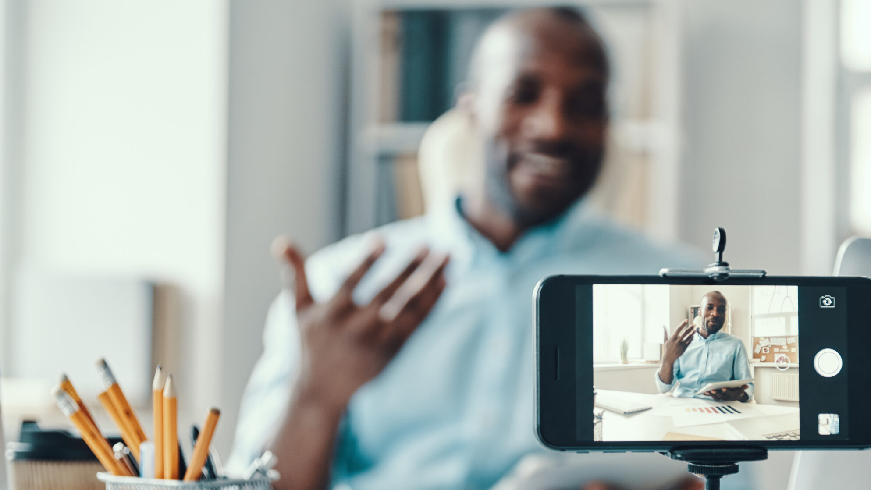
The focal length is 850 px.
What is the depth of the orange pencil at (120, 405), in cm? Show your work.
Opposite edges: (97, 360), (139, 445)
Real span across the line of sight ≈ 6.4 cm
Span in pixels = √((139 − 97)² + (445 − 360)²) = 95 px
Depth = focal length × real span ÷ span in pixels = 850 × 6.4 ÷ 95 = 57.3 cm
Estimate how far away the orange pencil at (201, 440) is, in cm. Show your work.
Opposite edges: (214, 407), (191, 481)
Real span across the line of sight ≈ 5.0 cm
Span in pixels = √((214 − 191)² + (481 − 407)²) = 77 px
Depth = focal length × real span ÷ span in pixels = 850 × 5.0 ÷ 77 = 55.2 cm
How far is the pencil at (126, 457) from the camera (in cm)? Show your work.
Opposite edges: (114, 443), (138, 476)
Real span across the line of sight ≈ 2.7 cm
Span in pixels = √((138 − 114)² + (476 − 443)²) = 41 px
Depth = focal length × real span ÷ span in pixels = 850 × 2.7 ÷ 41 = 56.0 cm
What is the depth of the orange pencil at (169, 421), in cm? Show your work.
Opposite edges: (171, 376), (171, 479)
Real span across the line of sight ≈ 6.7 cm
Span in pixels = 479 − 376 = 103 px
Depth = focal length × real span ÷ span in pixels = 850 × 6.7 ÷ 103 = 55.3 cm
